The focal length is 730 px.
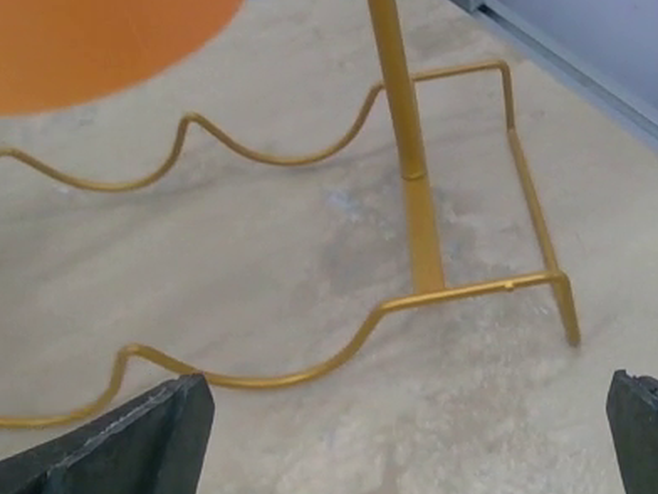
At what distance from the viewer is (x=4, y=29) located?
0.162 metres

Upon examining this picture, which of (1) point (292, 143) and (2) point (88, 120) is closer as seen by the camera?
(1) point (292, 143)

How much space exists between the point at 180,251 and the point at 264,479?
0.473 ft

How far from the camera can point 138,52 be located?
0.555ft

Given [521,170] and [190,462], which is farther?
[521,170]

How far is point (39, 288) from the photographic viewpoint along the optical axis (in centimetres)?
39.3

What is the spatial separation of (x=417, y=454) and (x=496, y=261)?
0.103 m

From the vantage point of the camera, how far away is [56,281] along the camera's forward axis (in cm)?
39.5

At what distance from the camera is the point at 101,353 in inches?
13.87

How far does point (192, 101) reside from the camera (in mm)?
487

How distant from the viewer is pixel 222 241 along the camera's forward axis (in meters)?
0.388

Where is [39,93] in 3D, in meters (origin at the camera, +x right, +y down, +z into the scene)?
(-0.063, -0.034, 0.169)

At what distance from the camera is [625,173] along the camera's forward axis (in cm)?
35.8

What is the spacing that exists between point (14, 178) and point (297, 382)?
25.6 cm

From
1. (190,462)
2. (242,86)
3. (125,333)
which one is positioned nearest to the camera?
(190,462)

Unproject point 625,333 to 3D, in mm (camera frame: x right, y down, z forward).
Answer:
(125, 36, 294)

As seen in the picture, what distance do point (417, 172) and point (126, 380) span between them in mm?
159
